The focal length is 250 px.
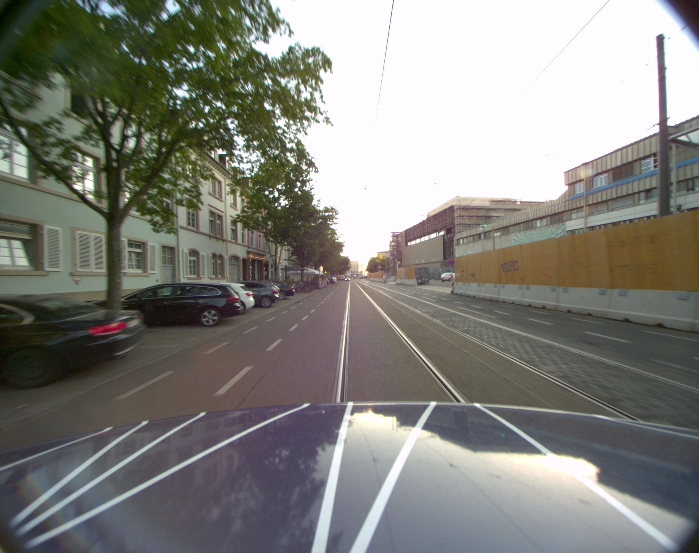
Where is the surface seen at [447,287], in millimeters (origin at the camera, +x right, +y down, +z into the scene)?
(10928, 985, 27757)

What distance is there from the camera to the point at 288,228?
20.6m

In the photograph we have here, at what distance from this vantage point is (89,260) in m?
9.99

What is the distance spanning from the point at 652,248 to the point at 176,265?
2075 cm

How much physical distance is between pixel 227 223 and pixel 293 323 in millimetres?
16174

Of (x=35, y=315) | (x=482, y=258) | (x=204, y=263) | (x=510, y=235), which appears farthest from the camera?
(x=510, y=235)

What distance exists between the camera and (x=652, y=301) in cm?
695

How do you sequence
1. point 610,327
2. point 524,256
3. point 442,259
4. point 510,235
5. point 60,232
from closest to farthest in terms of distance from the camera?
point 610,327 < point 60,232 < point 524,256 < point 510,235 < point 442,259

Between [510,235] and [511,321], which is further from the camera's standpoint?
[510,235]

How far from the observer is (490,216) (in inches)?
2515

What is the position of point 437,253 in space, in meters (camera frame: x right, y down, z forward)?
(25.44, -7.59, 71.98)

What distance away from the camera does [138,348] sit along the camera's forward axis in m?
5.06

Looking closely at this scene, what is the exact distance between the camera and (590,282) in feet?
28.6

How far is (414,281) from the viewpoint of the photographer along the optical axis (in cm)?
3544

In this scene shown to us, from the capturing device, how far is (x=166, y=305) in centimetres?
785

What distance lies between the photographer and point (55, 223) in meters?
8.91

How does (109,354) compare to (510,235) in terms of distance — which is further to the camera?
(510,235)

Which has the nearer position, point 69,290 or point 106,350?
point 106,350

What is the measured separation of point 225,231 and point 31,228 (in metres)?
12.9

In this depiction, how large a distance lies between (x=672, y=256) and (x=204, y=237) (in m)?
22.5

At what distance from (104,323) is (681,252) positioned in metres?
13.2

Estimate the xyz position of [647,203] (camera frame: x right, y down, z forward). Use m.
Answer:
(33.32, -8.50, 27.53)

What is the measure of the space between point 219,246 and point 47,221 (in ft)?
37.3
